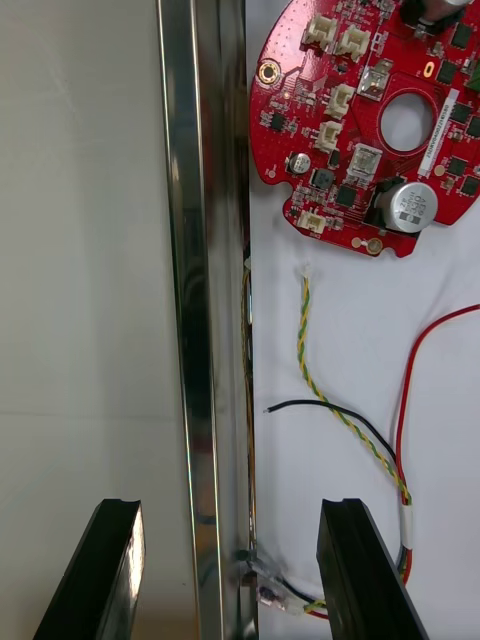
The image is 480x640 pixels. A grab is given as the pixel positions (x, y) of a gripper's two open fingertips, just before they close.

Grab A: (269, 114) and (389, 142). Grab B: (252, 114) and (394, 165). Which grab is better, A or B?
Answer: A

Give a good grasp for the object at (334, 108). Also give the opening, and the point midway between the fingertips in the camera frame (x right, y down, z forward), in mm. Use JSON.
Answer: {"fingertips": [[296, 110], [365, 133]], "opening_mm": 24, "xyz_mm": [33, -64, 128]}

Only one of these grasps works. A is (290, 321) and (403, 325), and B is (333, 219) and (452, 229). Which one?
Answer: B

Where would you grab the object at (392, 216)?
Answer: [[388, 259], [407, 144]]

